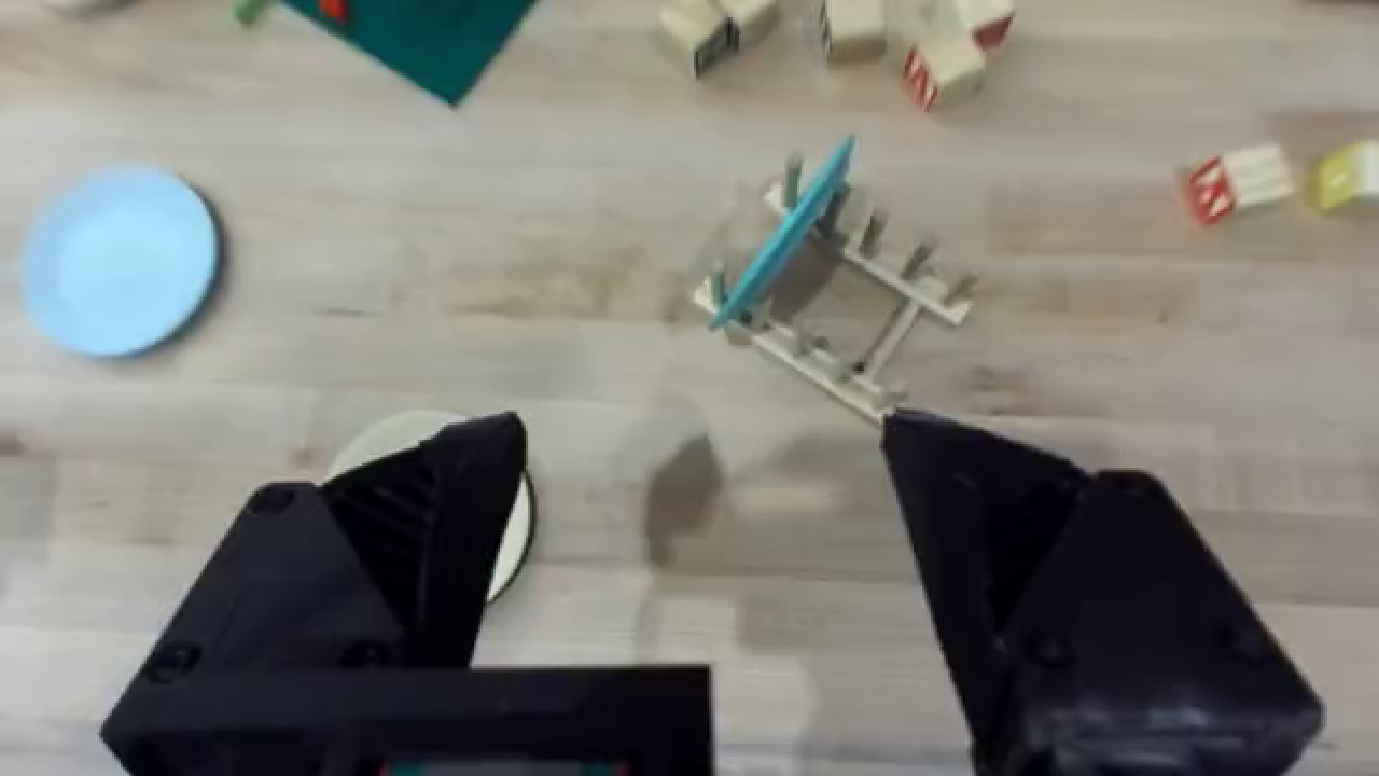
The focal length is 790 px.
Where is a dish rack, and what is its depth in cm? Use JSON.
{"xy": [865, 313], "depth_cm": 43.5}
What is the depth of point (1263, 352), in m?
0.421
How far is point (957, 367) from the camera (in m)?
0.428
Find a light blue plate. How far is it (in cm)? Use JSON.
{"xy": [119, 257], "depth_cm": 45.9}
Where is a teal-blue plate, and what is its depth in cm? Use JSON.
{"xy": [781, 238], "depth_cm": 32.5}
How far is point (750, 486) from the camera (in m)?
0.422
